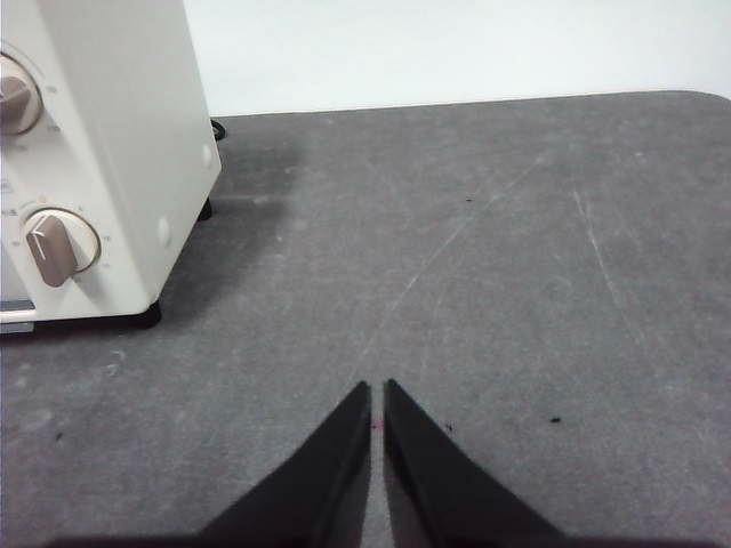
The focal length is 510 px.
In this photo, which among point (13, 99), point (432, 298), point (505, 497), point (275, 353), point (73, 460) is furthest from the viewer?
point (432, 298)

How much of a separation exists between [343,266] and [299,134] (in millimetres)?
299

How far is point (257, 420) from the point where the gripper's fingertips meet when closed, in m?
0.161

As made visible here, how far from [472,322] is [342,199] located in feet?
0.666

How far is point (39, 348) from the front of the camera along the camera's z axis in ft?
1.040

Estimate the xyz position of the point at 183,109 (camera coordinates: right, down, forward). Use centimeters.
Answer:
(-13.6, -11.6, 36.8)

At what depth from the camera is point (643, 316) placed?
1.042 ft

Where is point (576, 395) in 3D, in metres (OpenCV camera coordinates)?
(0.105, 0.064, 0.269)

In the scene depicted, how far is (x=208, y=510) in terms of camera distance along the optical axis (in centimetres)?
22.6

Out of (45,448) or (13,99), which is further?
(45,448)

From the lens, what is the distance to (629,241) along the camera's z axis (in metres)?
0.390

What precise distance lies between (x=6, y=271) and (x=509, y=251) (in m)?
0.319

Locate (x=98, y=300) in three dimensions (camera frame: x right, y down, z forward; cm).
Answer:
(-15.5, 1.6, 29.0)

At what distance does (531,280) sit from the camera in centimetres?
35.5

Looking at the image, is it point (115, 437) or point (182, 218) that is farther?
point (182, 218)

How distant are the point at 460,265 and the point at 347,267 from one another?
83 millimetres

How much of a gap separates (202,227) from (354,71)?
0.346 meters

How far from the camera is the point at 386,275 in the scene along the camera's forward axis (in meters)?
0.368

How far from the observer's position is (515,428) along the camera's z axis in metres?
0.253

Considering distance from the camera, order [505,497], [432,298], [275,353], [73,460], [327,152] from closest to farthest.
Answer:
[505,497], [73,460], [275,353], [432,298], [327,152]

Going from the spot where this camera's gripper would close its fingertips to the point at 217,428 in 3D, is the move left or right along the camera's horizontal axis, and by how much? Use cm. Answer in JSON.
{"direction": "left", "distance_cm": 8.1}

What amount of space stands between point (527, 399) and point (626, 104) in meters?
0.536

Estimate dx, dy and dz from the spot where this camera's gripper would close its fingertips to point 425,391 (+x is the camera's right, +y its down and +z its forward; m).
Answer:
(0.026, 0.034, 0.153)

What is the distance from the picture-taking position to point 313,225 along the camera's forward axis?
434 millimetres

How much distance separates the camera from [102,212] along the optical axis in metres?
0.260

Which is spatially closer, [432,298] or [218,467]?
[218,467]

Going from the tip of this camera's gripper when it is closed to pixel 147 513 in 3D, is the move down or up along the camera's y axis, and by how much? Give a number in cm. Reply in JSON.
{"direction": "down", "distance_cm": 7.6}
